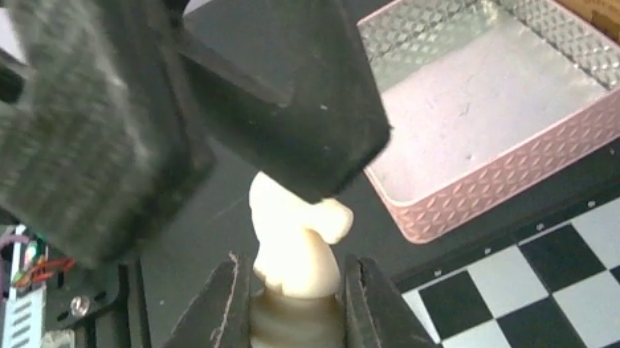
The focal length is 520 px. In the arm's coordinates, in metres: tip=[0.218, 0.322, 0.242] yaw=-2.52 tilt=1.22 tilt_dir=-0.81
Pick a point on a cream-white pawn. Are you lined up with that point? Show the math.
Cream-white pawn: pixel (296, 311)
Where the gripper would land, going straight down: (295, 287)
Gap right in the image ≈ 0.003 m
Gap up in the image ≈ -0.007 m
Image right, in the arm's axes = (cos(yaw), sin(yaw)) = (cos(-2.52), sin(-2.52)) = (-0.813, -0.582)
Image up, in the arm's axes = (-sin(yaw), cos(yaw)) = (0.582, -0.813)
Move = gap right · image right + gap up · image up = 0.003 · (-0.813, -0.582) + (-0.007) · (0.582, -0.813) = (-0.007, 0.004) m
Target = tip + move = (0.218, 0.322) + (-0.007, 0.004) = (0.211, 0.326) m
Length of the move = √((-0.007)² + 0.004²) = 0.008 m
Lined up (within 0.02 m)? 0.008 < 0.02, so yes
